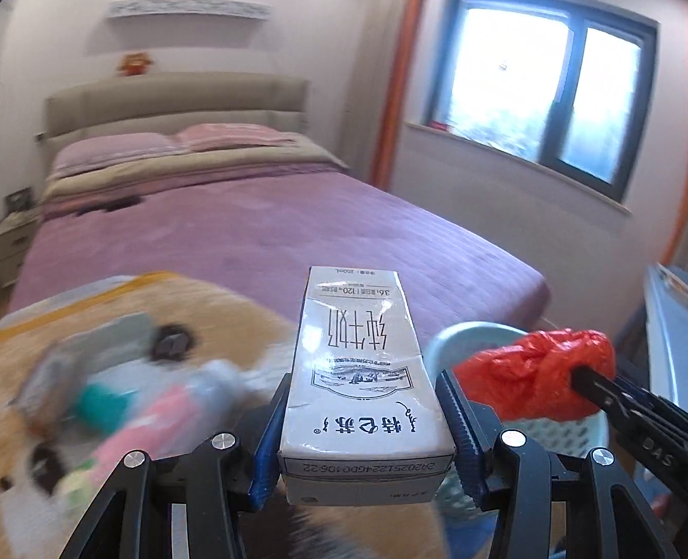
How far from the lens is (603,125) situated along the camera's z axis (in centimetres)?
118.8

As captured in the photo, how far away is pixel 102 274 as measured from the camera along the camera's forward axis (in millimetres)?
664

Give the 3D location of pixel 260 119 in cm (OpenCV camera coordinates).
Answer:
(-61.4, -114.6, 201.0)

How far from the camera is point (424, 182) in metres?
2.181

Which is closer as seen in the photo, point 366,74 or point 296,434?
point 296,434

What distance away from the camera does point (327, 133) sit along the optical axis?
2574mm

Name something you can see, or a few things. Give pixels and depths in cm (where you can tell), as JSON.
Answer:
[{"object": "dark-framed window", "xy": [540, 89]}, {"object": "white back wall", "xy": [62, 38]}, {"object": "bed", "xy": [247, 218], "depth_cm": 107.2}]

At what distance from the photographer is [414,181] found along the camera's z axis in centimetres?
224.8

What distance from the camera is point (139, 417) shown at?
155 mm

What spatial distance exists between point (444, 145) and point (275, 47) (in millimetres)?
1504

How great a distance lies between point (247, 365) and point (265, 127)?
6.105ft

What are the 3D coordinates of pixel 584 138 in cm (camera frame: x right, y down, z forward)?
(137.5, -87.1, 131.9)

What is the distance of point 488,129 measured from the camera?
1816 millimetres

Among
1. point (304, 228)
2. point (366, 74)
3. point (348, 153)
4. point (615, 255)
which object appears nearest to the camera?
point (304, 228)

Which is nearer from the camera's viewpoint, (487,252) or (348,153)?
(487,252)

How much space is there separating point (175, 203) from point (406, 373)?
1.310 meters

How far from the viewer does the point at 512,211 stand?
171.6cm

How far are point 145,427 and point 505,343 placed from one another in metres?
0.452
